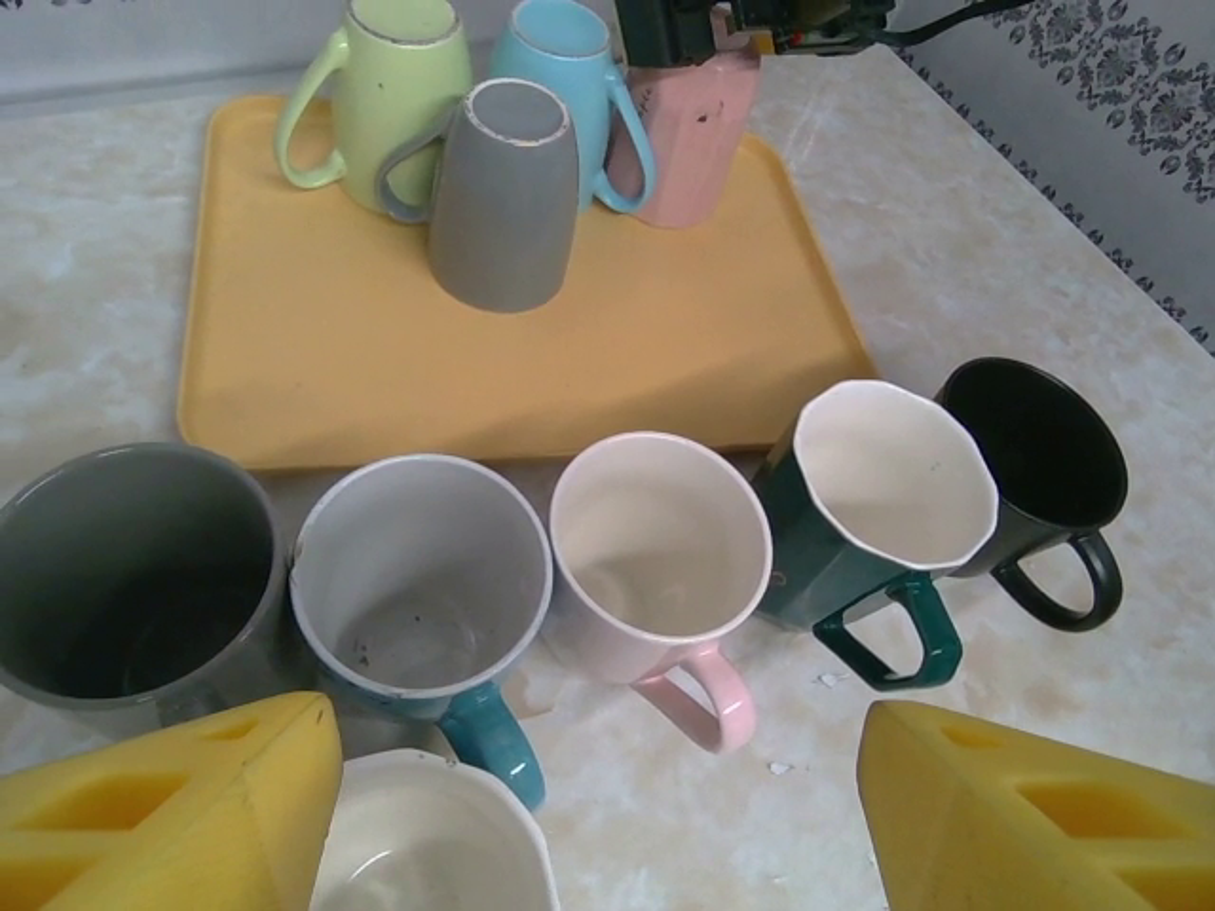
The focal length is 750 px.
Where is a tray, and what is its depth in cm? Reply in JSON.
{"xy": [304, 361], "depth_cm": 38.2}
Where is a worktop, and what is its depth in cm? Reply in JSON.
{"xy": [1064, 247], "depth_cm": 58.2}
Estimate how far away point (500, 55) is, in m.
0.402
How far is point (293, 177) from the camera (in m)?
0.422
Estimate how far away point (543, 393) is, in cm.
40.5
